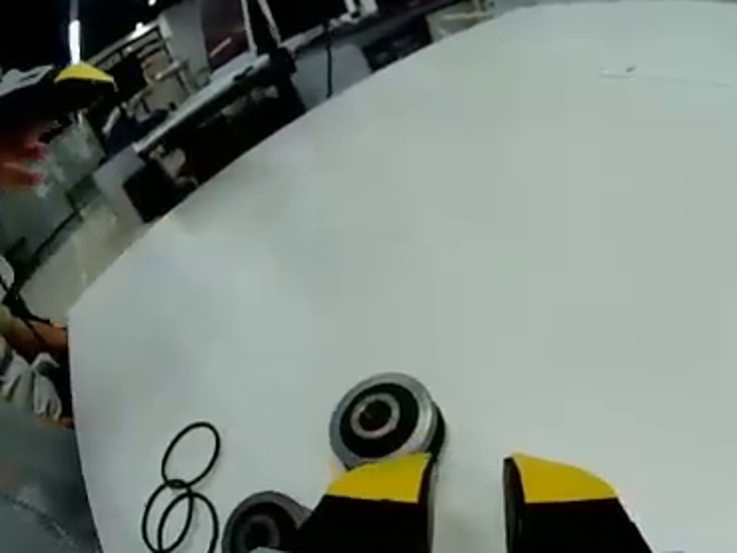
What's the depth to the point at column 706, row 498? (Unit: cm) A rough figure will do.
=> The depth is 9 centimeters.
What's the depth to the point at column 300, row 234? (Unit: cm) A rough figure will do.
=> The depth is 33 centimeters.
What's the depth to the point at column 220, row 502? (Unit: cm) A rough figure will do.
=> The depth is 17 centimeters.
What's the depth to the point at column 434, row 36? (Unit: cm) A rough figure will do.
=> The depth is 205 centimeters.
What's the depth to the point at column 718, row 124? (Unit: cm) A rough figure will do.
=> The depth is 22 centimeters.
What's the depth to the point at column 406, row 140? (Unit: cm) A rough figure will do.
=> The depth is 39 centimeters.
